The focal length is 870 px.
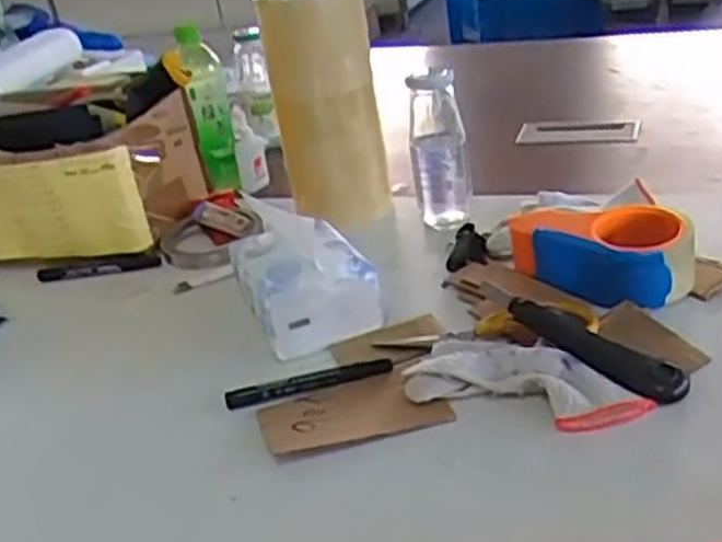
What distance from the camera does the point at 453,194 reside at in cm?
91.3

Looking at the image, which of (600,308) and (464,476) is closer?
(464,476)

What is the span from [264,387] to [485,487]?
0.20 metres

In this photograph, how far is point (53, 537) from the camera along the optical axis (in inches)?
25.55

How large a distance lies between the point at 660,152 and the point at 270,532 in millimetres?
712

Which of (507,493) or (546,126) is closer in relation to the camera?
(507,493)

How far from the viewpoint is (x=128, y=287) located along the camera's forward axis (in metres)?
0.92

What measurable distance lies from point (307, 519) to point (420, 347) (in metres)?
0.19

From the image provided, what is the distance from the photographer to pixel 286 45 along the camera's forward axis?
2.990ft

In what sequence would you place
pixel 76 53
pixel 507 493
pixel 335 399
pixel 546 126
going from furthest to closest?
1. pixel 76 53
2. pixel 546 126
3. pixel 335 399
4. pixel 507 493

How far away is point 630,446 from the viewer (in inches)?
22.57

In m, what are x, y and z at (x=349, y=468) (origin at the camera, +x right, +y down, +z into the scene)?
(-0.008, 0.133, 0.587)

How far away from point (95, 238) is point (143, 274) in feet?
0.24

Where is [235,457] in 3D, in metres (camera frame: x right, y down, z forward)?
(-0.088, 0.131, 0.621)

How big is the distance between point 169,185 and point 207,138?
114 mm

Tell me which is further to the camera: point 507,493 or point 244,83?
point 244,83

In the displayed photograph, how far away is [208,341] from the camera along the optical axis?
30.67 inches

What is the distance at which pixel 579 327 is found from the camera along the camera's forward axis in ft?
2.17

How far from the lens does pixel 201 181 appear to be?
1047 mm

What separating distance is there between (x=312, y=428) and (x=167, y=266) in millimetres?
355

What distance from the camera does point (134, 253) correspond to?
955 mm

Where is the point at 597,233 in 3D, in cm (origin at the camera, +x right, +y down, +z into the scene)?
(20.7, -3.3, 74.9)

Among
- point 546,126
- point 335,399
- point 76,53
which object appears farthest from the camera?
point 76,53
